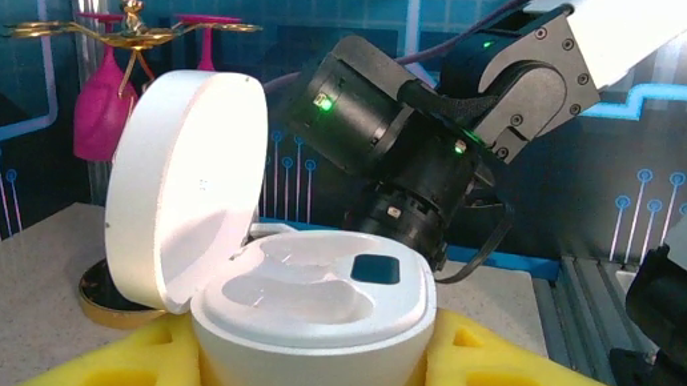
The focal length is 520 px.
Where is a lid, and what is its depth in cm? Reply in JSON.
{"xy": [189, 159], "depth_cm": 9.4}
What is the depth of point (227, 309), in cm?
7.5
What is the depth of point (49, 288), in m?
0.61
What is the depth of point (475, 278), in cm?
64.4
